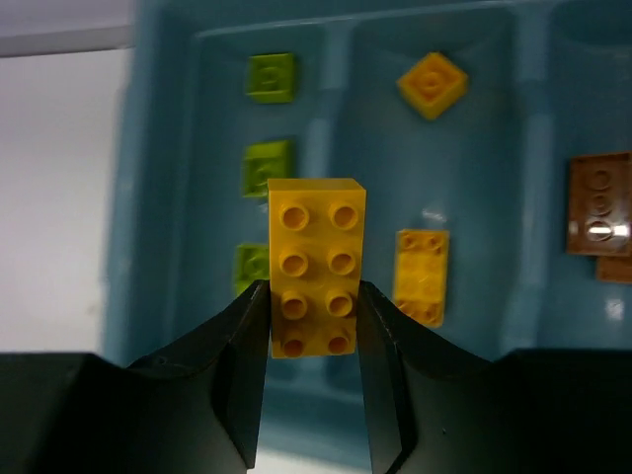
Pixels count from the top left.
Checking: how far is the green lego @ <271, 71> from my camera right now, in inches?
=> 12 inches
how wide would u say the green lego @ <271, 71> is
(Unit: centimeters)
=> 4 centimeters
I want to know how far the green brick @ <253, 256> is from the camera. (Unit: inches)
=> 12 inches
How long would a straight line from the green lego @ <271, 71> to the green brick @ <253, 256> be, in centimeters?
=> 14 centimeters
